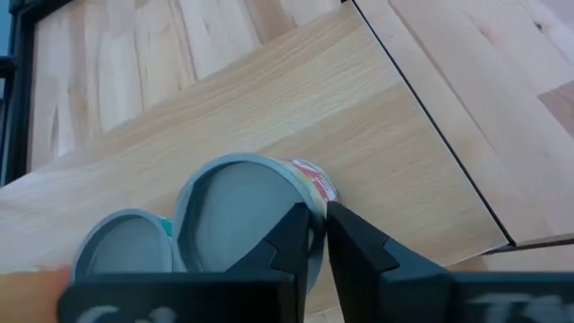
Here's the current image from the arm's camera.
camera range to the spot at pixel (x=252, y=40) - 0.301 m.
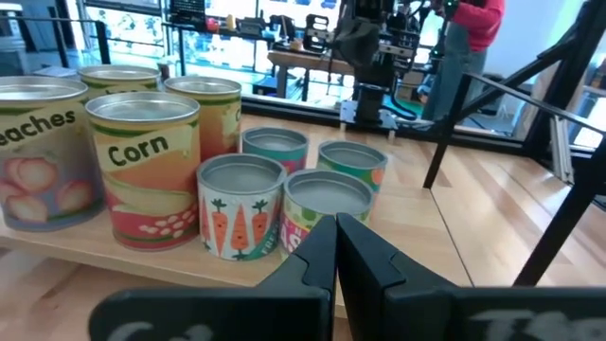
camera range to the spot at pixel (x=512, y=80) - 0.612 m.
